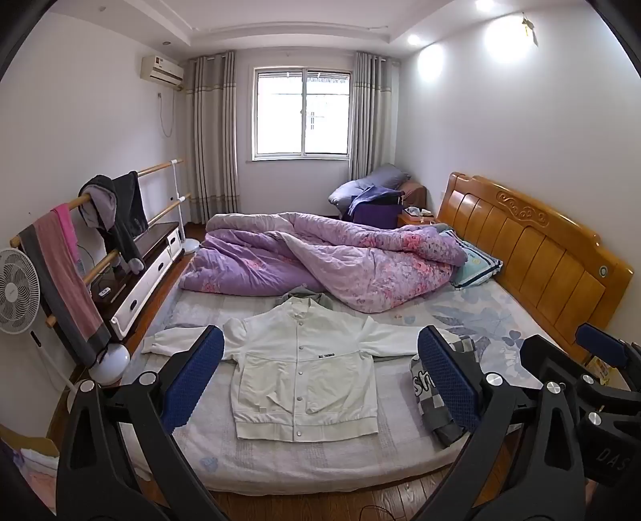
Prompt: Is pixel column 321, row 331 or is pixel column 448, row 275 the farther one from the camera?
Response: Pixel column 448, row 275.

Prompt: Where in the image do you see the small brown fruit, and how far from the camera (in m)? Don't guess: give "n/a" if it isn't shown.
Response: n/a

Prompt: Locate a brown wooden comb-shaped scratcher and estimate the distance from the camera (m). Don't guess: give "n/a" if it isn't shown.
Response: n/a

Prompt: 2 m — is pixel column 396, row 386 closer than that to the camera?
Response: Yes.

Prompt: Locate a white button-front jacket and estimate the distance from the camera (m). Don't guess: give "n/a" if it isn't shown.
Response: column 305, row 373, 0.85 m

